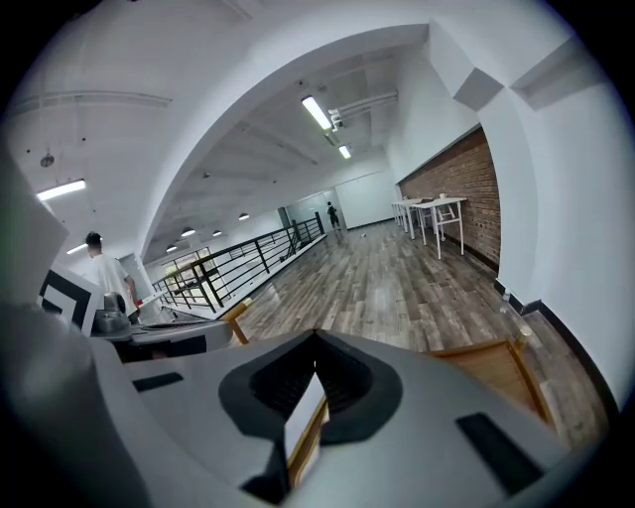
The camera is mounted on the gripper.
Input: Estimate how far from the lens the spot at pixel 302,123 is. Measure in feet.
Output: 8.9 ft
Input: Estimate how far from the lens the spot at pixel 312,133 is. Measure in feet.
Output: 10.6 ft
Input: Estimate how far from the lens the spot at pixel 377,247 is. Measure in feet.
Output: 9.9 ft
